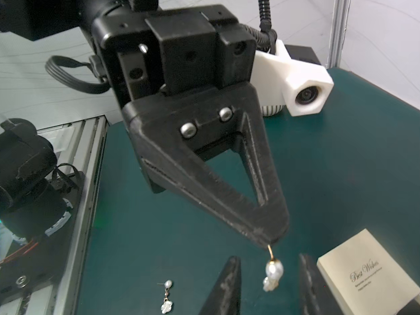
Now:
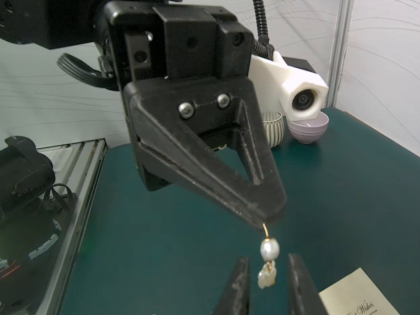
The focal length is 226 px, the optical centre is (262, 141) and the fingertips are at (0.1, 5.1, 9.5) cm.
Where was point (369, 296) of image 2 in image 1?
[374, 255]
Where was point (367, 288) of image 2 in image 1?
[372, 248]
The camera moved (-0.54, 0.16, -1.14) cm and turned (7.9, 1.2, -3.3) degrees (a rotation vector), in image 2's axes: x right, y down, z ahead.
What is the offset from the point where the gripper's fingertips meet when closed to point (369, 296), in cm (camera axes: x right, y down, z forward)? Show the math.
In image 1: (374, 255)
Lens distortion: small
Without the rotation = (374, 255) rotated by (-7.9, -1.2, 3.3) degrees = (369, 303)
Parallax in y = 303 - 296 = 7 px, too small to triangulate
Depth by eye ≈ 27.3 cm
Right of the camera ≈ 12.9 cm
Down from the camera ≈ 17.5 cm
From the fingertips = (right, down, depth) - fingertips = (12.9, 17.5, 27.3) - (0.1, 5.1, 9.5) = (12.8, 12.4, 17.8) cm
Between the fingers? no
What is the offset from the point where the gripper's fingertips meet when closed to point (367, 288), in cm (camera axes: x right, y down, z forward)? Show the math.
In image 1: (372, 248)
Lens distortion: small
Without the rotation = (372, 248) rotated by (-7.9, -1.2, 3.3) degrees = (367, 294)
Parallax in y = 294 - 288 = 6 px, too small to triangulate
Depth by eye ≈ 28.1 cm
Right of the camera ≈ 13.1 cm
Down from the camera ≈ 17.1 cm
From the fingertips = (right, down, depth) - fingertips = (13.1, 17.1, 28.1) - (0.1, 5.1, 9.5) = (13.0, 12.0, 18.6) cm
Between the fingers? no
